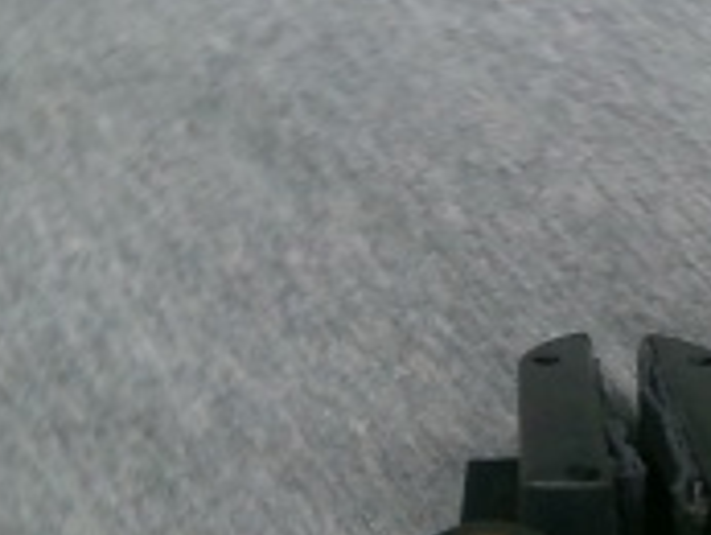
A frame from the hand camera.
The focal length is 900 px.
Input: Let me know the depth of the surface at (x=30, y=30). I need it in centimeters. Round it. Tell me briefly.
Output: The depth of the surface at (x=30, y=30) is 15 centimeters.
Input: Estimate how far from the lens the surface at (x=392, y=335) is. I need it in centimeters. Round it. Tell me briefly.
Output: Looking through the camera, the surface at (x=392, y=335) is about 10 centimeters away.
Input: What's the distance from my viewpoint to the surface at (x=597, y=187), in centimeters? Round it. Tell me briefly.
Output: From the lens, the surface at (x=597, y=187) is about 11 centimeters away.
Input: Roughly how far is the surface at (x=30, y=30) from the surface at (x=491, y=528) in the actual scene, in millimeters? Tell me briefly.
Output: The straight-line distance between the surface at (x=30, y=30) and the surface at (x=491, y=528) is 112 millimeters.
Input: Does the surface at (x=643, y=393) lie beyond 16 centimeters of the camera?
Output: Nope.
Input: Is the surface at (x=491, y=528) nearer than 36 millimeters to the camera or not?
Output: Nope.
